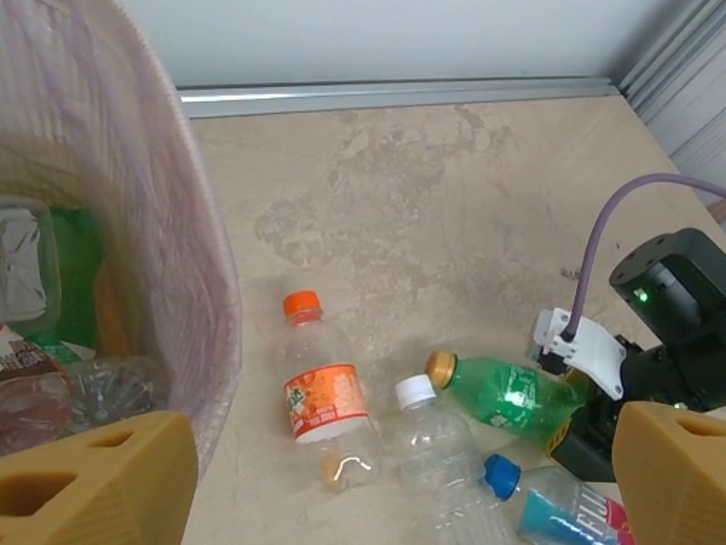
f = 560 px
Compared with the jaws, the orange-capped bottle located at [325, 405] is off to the left.
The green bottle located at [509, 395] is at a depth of 463 mm.
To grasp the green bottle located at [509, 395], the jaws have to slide right.
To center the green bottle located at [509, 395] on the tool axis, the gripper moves 93 mm to the right and 258 mm down.
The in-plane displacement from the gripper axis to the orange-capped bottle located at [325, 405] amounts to 53 mm to the left and 222 mm down.
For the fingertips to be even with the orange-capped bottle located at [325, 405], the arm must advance 236 mm.
